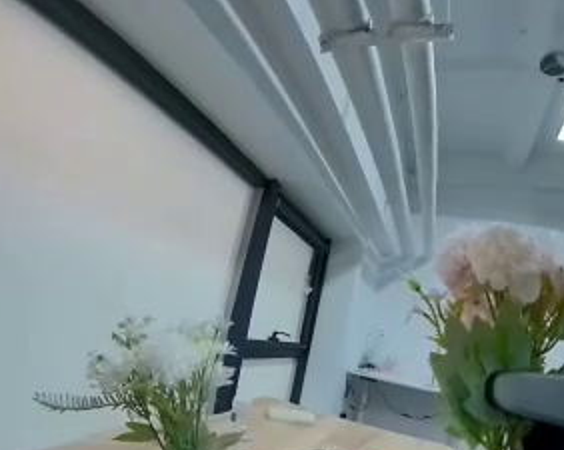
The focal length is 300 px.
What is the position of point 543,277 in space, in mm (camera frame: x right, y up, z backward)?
(159, -23, -144)

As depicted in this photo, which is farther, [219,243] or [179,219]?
[219,243]

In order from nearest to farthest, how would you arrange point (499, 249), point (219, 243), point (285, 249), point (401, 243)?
point (499, 249)
point (219, 243)
point (285, 249)
point (401, 243)

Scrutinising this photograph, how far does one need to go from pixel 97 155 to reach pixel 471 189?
3259 millimetres

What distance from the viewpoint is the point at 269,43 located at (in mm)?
1076

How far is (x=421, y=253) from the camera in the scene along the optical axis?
9.097 ft

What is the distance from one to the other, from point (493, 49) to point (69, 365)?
117.21 inches

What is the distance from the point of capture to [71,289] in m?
0.811

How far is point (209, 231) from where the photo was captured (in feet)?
4.378

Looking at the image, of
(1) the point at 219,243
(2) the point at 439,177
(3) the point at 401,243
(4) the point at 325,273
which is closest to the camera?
(1) the point at 219,243

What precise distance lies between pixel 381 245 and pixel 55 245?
246.3 cm

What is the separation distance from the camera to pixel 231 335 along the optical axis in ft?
4.420

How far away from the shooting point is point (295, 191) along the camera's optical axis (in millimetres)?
1682

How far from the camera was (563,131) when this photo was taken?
1.667m

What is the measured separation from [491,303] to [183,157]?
1204 millimetres

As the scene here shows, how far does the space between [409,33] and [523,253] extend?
37.70 inches

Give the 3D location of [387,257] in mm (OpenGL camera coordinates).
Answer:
(1069, -302, -2962)

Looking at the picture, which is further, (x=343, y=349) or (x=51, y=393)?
(x=343, y=349)

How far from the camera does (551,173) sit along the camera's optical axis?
2.593 metres

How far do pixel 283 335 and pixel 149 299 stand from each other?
3.372ft

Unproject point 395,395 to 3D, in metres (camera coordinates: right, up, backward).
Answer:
(0.968, -1.440, -2.187)

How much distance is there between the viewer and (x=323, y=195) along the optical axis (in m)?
1.628
